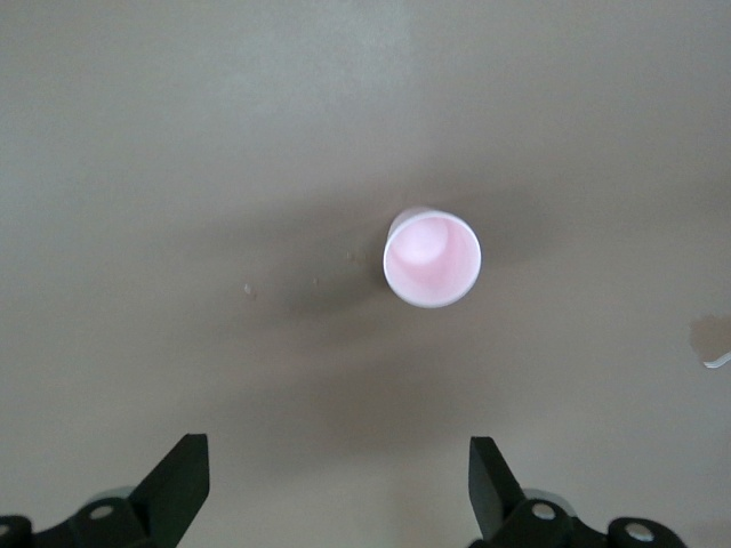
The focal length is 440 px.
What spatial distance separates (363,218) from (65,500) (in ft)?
1.507

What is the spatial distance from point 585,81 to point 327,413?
0.407 meters

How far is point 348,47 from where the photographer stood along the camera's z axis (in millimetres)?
365

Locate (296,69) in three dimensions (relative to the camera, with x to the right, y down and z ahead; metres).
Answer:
(-0.061, -0.175, 0.367)

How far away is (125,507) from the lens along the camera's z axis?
107mm

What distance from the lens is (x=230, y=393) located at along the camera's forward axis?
462mm

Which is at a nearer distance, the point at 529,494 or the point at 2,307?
the point at 2,307

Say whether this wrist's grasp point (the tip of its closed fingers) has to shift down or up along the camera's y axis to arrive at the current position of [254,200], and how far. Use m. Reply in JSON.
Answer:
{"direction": "up", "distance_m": 0.133}

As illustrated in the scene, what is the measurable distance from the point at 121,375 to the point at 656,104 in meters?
0.573

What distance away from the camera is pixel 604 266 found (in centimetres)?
44.4

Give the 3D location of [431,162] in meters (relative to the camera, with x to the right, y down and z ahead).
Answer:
(0.056, -0.105, 0.400)

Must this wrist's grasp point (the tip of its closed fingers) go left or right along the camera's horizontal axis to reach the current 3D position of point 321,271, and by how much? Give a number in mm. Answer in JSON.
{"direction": "left", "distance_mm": 35}

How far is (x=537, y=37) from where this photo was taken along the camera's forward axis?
1.220 feet

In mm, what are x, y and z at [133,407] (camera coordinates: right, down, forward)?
(-247, 134, 459)

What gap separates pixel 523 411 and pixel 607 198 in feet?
0.800

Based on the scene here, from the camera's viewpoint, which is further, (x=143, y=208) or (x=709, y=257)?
(x=709, y=257)

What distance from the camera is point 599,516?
0.552 meters

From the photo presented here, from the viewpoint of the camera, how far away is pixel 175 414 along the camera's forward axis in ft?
1.528

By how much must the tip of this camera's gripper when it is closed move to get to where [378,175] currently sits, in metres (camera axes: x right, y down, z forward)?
(0.019, -0.156, 0.236)

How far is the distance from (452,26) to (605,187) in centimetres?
20.5

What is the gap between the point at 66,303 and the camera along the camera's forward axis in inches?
16.49

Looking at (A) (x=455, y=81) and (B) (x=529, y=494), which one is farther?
(B) (x=529, y=494)

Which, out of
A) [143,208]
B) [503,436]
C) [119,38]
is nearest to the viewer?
[119,38]

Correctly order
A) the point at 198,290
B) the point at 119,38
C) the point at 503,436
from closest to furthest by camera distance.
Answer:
the point at 119,38 < the point at 198,290 < the point at 503,436

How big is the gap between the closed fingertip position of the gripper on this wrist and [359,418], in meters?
0.330

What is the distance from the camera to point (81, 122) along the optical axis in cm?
36.9

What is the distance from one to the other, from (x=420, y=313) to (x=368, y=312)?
0.174 feet
